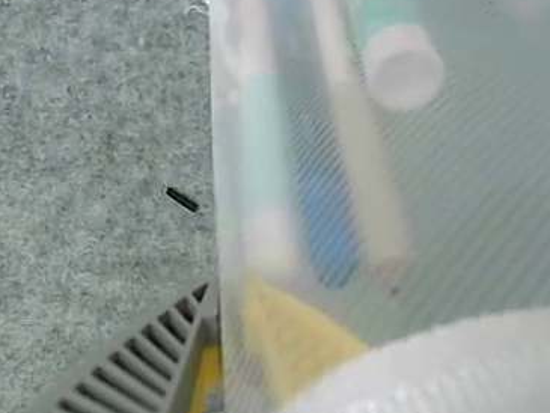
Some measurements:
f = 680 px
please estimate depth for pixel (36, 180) Depth: 24.4cm.
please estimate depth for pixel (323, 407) Depth: 8.2cm.
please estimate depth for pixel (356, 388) Depth: 8.2cm.
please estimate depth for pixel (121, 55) Depth: 23.8cm.
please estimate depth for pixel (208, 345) Depth: 11.5cm.
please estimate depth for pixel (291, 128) Depth: 17.1cm.
